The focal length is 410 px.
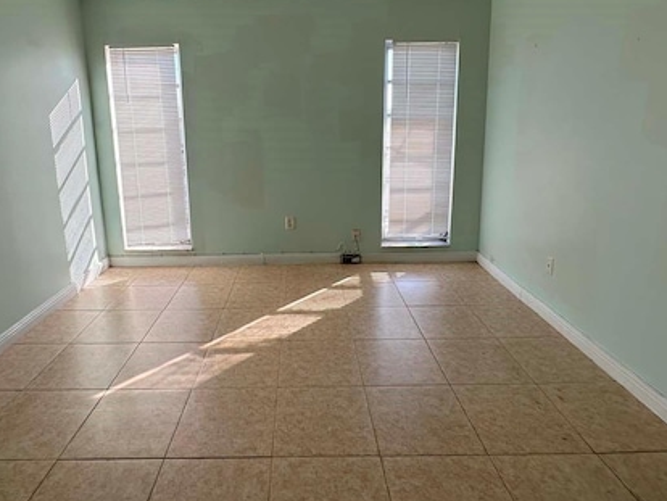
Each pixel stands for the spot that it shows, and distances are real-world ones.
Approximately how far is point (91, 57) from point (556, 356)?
4.11 metres

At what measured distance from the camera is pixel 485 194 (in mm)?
3811

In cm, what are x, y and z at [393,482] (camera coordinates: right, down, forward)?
(21, 85, 169)

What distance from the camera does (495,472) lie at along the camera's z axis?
5.78 ft

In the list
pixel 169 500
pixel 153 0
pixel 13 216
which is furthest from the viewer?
pixel 153 0

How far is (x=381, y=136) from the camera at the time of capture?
362cm

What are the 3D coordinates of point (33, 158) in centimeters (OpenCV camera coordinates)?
(-207, -63, 256)

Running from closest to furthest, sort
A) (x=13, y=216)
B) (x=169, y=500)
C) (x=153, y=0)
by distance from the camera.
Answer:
1. (x=169, y=500)
2. (x=13, y=216)
3. (x=153, y=0)

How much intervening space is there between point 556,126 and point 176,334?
110 inches

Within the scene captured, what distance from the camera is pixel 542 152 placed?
2844 mm

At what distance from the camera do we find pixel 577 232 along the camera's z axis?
257 cm

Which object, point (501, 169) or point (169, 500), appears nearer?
point (169, 500)

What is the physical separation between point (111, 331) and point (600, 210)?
9.99 ft

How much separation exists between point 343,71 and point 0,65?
8.21ft

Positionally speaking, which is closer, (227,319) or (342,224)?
(227,319)

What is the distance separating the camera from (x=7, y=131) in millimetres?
2296

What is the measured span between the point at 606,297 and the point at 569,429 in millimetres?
796

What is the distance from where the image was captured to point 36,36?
2507mm

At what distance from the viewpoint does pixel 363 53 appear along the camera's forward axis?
340 cm

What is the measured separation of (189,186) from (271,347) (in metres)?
1.88

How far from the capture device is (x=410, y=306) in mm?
3115

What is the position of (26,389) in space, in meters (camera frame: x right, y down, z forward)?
(-1.62, 0.71, 2.12)
